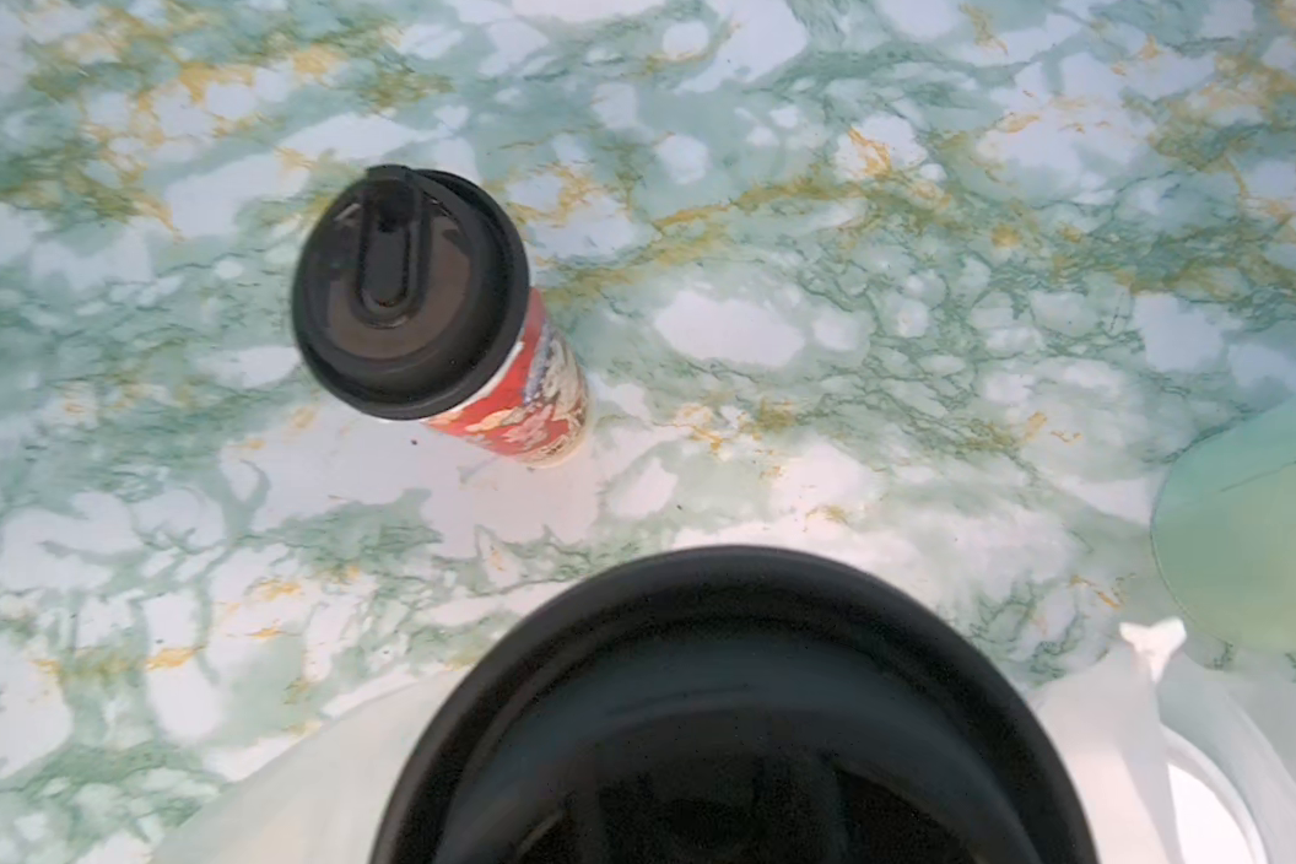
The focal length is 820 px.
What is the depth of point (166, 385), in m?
0.492
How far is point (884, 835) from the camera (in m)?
0.083
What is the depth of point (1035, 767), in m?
0.090
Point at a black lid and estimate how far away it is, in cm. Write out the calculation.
Pixel: (412, 277)
Opposite edges: (348, 402), (470, 183)
Apparent size = sqrt((470 - 348)^2 + (402 - 183)^2) = 251 px
Actual size ≈ 8.8 cm
Depth = focal length * actual size / apparent size = 820 * 8.8 / 251 = 28.7 cm
